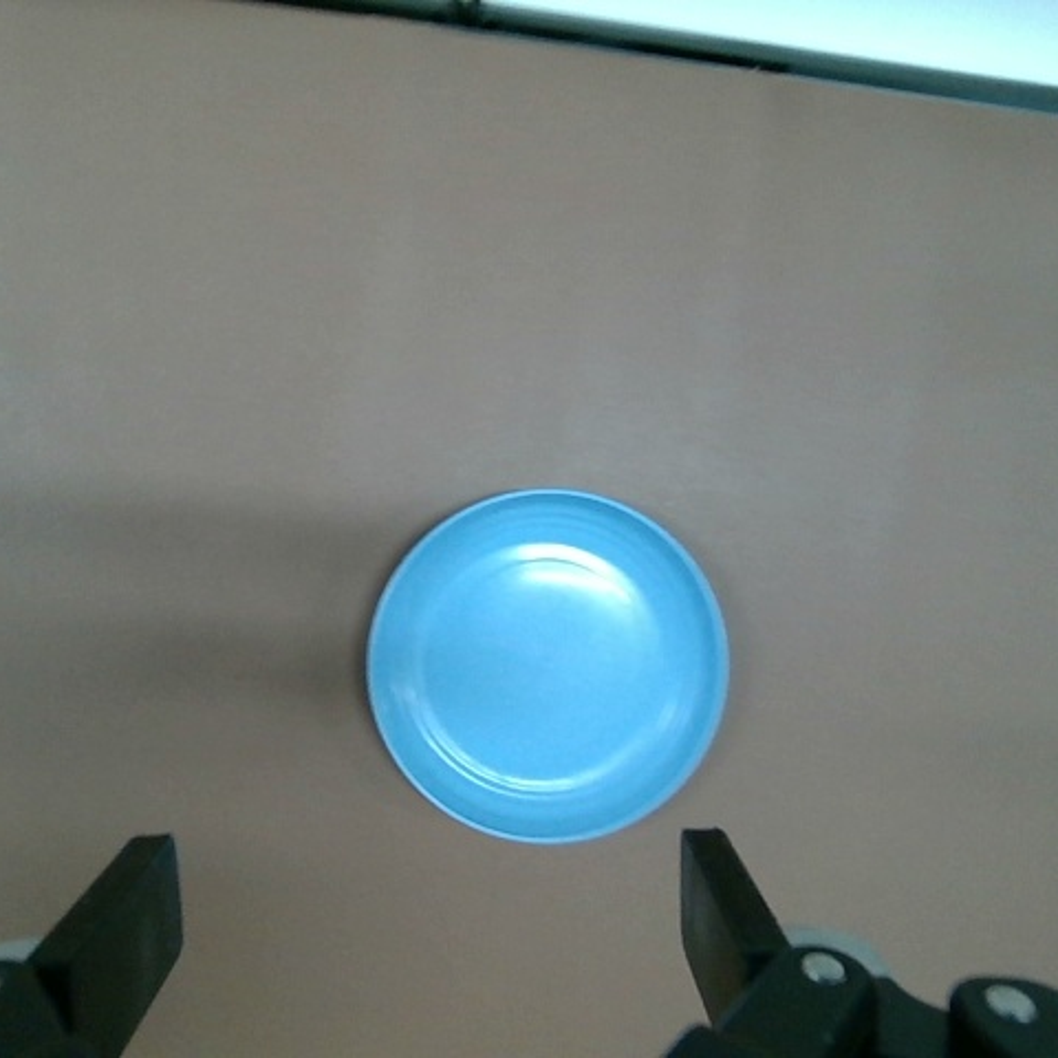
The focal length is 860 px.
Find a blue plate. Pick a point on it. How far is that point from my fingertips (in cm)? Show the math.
Where the fingertips would meet: at (431, 842), depth ≈ 16.4 cm
Blue plate: at (545, 662), depth ≈ 48.8 cm
Ahead = object depth - fingertip depth = 48.8 - 16.4 = 32.4 cm
Right of the fingertips ≈ 4.4 cm
Down from the fingertips ≈ 1.5 cm
Total distance = sqrt(ahead^2 + right^2 + down^2) = sqrt(32.4^2 + 4.4^2 + 1.5^2) = 32.7 cm
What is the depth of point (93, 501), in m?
0.485
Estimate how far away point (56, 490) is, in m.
0.484
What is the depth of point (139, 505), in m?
0.485
